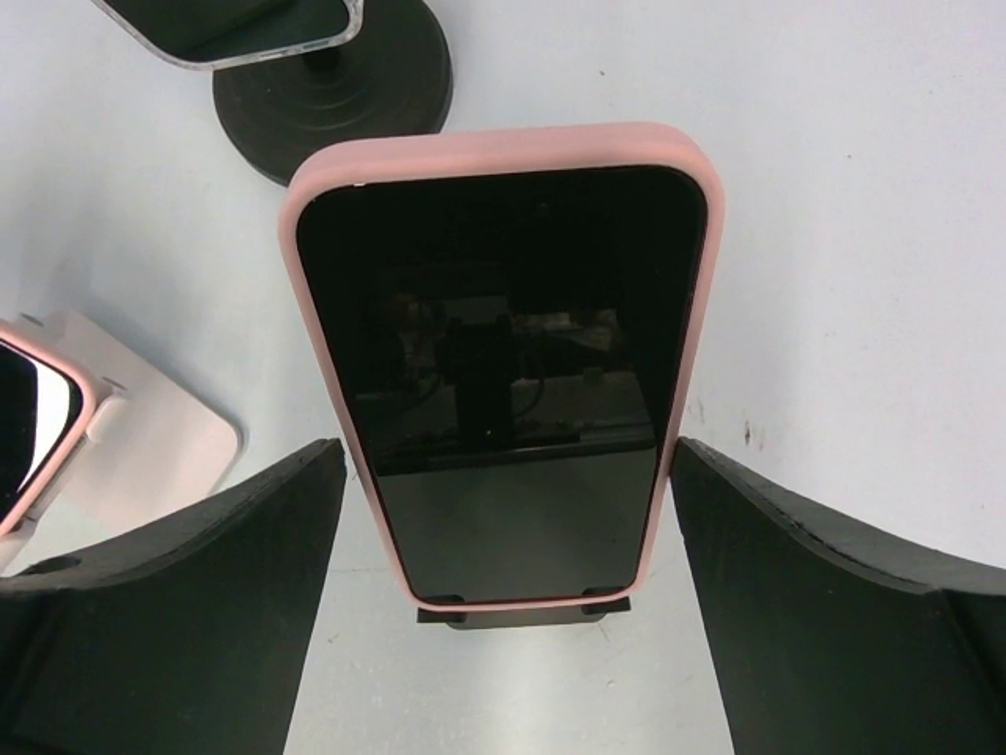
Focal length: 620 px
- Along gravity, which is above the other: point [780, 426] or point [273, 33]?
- It's point [273, 33].
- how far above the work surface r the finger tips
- I'd estimate 119 millimetres.
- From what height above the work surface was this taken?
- It's 270 millimetres up.
